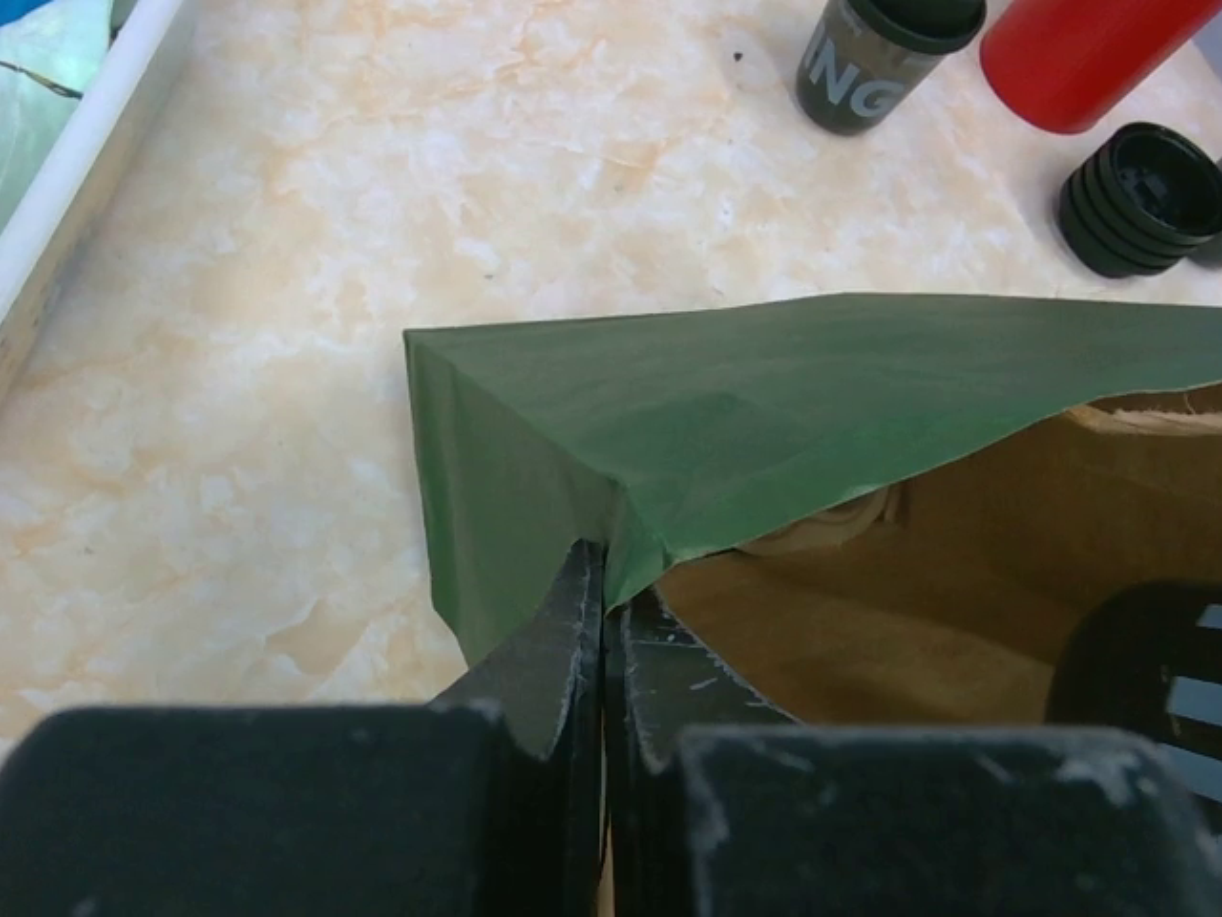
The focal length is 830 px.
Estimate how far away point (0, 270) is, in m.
0.271
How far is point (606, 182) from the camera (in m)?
0.478
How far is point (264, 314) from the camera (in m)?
0.398
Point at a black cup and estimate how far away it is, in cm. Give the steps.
Location: (1146, 191)
Edges: (1081, 261), (1201, 151)
Size in the image = √((1201 - 1081)² + (261 - 151)²) = 163 px
Actual size ≈ 10.2 cm
Depth = focal length · actual size / size in the image = 830 · 10.2 / 163 = 51.9 cm
